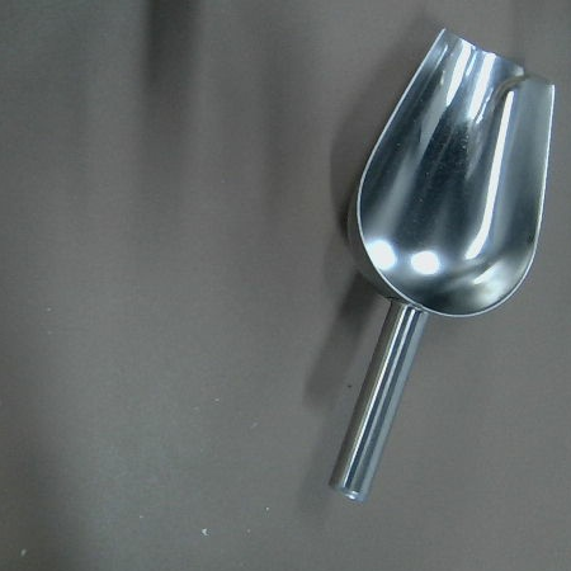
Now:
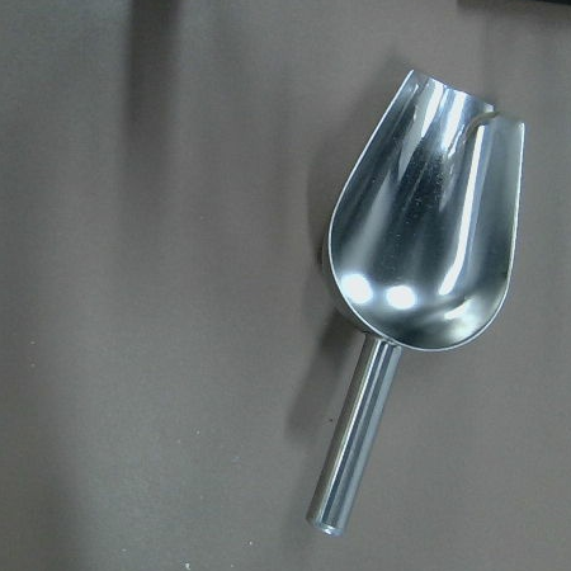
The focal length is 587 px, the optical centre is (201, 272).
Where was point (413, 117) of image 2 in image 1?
[440, 81]
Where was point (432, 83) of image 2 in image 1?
[460, 44]
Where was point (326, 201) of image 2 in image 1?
[349, 164]
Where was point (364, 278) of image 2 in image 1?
[388, 243]
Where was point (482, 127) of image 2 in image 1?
[512, 90]
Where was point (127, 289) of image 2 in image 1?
[146, 255]
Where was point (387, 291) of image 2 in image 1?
[411, 256]
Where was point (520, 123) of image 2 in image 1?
[551, 85]
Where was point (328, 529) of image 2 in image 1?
[351, 495]
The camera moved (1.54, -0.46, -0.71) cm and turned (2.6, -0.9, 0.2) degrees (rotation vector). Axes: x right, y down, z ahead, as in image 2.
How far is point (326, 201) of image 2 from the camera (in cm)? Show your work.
In image 1: (349, 164)
Lens distortion: small
With the camera's turn undone = (349, 164) rotated by (-2.6, 0.9, -0.2) degrees = (357, 190)
Shift in x = 357 − 326 = 31 px
Pixels from centre = 357 − 201 = 156 px
Depth = (focal length × move right − pixels from centre × move ahead) ÷ shift = (587 × 1.54 − 156 × (-0.71)) ÷ 31 = (903.98 − (-110.76)) ÷ 31 = 1014.74 ÷ 31 = 32.7 cm
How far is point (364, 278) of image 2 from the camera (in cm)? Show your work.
In image 1: (388, 243)
Lens distortion: small
With the camera's turn undone = (388, 243) rotated by (-2.6, 0.9, -0.2) degrees = (398, 269)
Shift in x = 398 − 364 = 34 px
Pixels from centre = 398 − 201 = 197 px
Depth = (focal length × move right − pixels from centre × move ahead) ÷ shift = (587 × 1.54 − 197 × (-0.71)) ÷ 34 = (903.98 − (-139.87)) ÷ 34 = 1043.85 ÷ 34 = 30.7 cm
